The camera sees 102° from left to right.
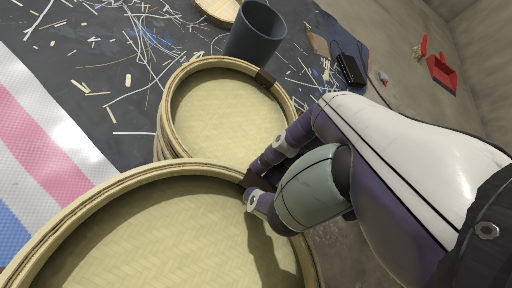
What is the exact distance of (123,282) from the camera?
13.0 centimetres

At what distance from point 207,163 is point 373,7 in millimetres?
1743

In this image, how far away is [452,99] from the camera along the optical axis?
52.46 inches

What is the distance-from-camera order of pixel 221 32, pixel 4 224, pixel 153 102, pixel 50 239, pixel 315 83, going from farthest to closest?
pixel 315 83, pixel 221 32, pixel 153 102, pixel 4 224, pixel 50 239

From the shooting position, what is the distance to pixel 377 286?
45.6 cm

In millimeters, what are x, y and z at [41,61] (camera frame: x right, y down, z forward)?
(-402, -155, 388)

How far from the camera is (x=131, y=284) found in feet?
0.432

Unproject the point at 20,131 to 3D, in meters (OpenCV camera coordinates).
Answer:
(-0.379, -0.020, 0.333)

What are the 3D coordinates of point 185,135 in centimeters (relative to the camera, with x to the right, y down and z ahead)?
(-8.7, -1.1, 25.7)

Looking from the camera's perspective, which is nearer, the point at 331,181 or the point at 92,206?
the point at 331,181

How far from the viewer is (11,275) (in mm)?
98

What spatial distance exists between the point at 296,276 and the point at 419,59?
5.440 feet

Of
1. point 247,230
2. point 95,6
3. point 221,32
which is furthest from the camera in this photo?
point 221,32

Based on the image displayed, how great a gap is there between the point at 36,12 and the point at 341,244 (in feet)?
2.621

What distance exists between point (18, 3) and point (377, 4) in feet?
5.981

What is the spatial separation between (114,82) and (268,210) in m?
0.468

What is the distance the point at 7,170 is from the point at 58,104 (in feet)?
0.418

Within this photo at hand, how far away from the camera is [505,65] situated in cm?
147.6

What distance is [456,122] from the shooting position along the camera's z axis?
1199 mm

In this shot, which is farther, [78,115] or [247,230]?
[78,115]

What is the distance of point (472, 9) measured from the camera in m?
2.072

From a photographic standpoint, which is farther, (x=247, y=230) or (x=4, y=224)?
(x=4, y=224)

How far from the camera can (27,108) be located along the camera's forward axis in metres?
0.349
